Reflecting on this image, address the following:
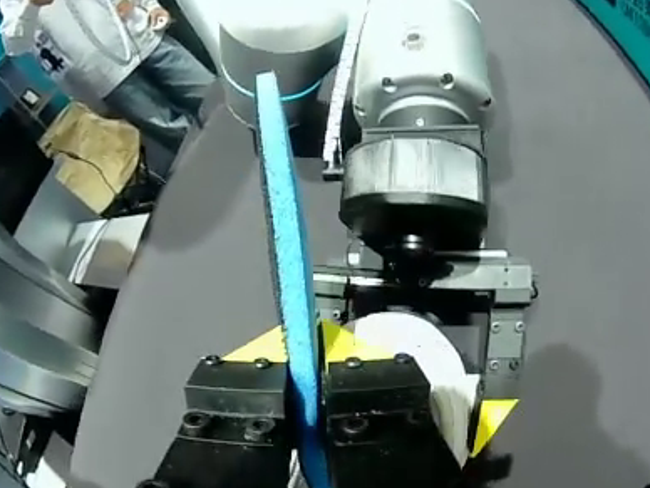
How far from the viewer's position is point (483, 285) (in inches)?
6.73

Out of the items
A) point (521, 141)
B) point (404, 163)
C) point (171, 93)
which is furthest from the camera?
point (171, 93)

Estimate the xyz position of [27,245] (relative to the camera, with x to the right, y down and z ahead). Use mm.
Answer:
(-861, 40, 770)

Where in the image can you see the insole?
[278, 212]

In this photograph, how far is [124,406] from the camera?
0.955ft

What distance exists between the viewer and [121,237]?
815 millimetres

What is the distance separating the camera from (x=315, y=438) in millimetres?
93

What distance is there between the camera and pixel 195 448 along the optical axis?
0.222ft

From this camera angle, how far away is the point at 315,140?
0.376 metres

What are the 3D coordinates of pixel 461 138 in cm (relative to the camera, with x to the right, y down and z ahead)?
(7.4, -5.5, 17.5)

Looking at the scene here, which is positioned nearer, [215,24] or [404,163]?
[404,163]

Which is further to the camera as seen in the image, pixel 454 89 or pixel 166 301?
pixel 166 301

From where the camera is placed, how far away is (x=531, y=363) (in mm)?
196

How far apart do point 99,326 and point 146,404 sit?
0.503 meters

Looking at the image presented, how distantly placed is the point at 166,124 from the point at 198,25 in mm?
1075

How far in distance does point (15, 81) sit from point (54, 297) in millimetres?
1657

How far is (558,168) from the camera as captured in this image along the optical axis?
0.813 ft

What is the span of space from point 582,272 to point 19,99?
2.287 metres
